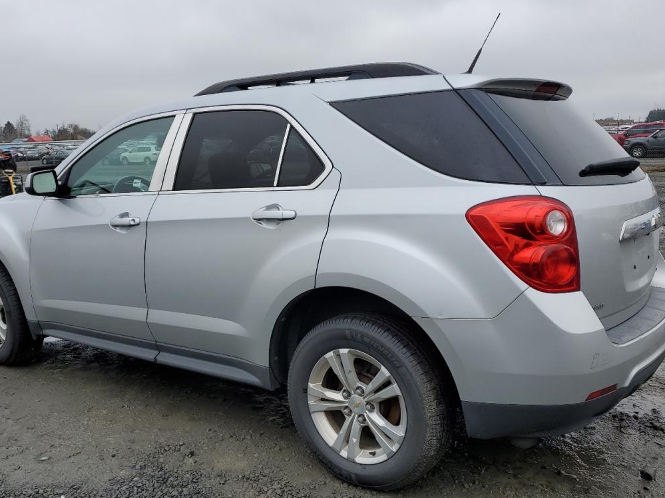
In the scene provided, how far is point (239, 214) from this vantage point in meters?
3.19

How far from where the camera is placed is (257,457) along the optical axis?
10.7 ft

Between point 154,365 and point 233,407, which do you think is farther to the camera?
point 154,365

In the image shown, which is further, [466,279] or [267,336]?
[267,336]

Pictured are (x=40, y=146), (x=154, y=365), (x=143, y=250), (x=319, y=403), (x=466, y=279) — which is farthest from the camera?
(x=40, y=146)

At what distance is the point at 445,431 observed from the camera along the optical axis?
8.94 ft

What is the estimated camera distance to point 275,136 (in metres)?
3.24

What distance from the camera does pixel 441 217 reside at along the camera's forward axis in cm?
261

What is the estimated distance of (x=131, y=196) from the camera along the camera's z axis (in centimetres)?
372

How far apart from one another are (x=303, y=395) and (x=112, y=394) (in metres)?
1.68

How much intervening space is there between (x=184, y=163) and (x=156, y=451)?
4.99 feet

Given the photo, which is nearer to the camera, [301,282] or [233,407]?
[301,282]

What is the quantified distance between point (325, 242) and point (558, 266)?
0.96m

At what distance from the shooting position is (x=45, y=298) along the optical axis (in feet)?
13.7

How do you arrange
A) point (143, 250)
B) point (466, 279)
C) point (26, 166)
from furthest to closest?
point (26, 166) > point (143, 250) > point (466, 279)

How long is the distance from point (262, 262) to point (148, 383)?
1.72 meters

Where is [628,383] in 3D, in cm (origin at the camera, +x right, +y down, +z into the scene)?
(118, 54, 267)

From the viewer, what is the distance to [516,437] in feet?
9.04

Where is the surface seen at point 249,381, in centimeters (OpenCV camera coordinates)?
(-42, 66, 327)

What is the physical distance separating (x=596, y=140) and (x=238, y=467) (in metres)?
2.30

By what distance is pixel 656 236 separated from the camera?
3281 millimetres

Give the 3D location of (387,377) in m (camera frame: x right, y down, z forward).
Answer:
(0.23, 0.54, 2.76)

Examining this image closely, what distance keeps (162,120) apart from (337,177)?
1.37 metres
